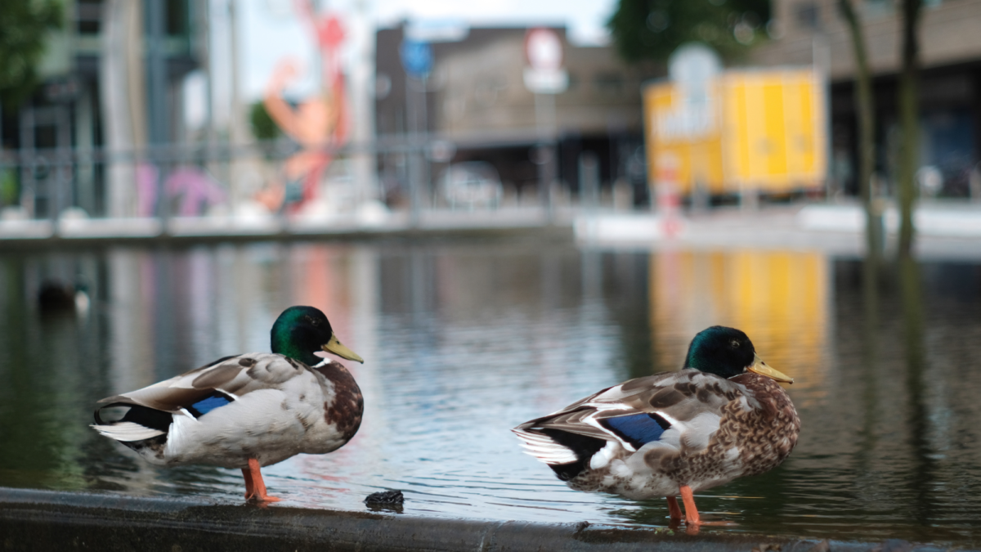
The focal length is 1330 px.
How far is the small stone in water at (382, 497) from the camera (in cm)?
460.5
